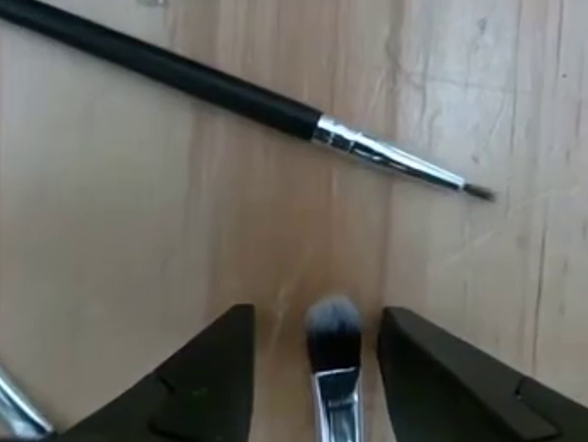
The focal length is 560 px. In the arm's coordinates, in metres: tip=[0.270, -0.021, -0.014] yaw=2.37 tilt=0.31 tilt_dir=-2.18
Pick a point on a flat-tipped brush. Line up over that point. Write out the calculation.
Flat-tipped brush: at (331, 393)
Going straight down, the gripper lands at: (322, 328)
Gap right in the picture ≈ 0.002 m
Gap up in the picture ≈ -0.013 m
Picture right, in the arm's axes = (cos(yaw), sin(yaw)) = (cos(2.37), sin(2.37)) = (-0.717, 0.697)
Picture up, in the arm's axes = (-sin(yaw), cos(yaw)) = (-0.697, -0.717)
Move = gap right · picture right + gap up · picture up = 0.002 · (-0.717, 0.697) + (-0.013) · (-0.697, -0.717) = (0.008, 0.011) m
Goal = tip + move = (0.270, -0.021) + (0.008, 0.011) = (0.278, -0.010) m
Distance to move = √(0.008² + 0.011²) = 0.014 m
Lined up before the move (within 0.02 m)? 0.014 < 0.02, so yes
